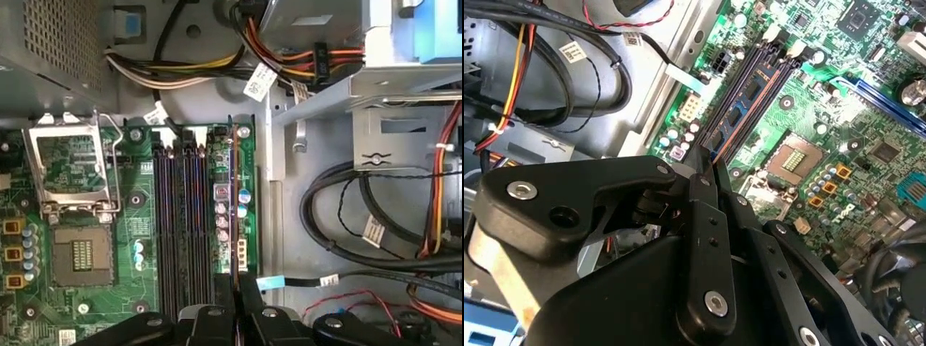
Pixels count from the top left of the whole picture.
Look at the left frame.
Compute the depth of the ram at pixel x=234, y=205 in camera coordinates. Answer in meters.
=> 0.242 m
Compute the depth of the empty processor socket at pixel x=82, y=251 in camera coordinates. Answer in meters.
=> 0.245 m
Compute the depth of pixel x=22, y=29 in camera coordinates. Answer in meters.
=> 0.116 m
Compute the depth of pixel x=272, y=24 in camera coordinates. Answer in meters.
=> 0.193 m
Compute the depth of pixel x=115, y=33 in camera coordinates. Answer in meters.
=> 0.249 m
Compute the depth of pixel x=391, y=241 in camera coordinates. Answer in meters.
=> 0.269 m
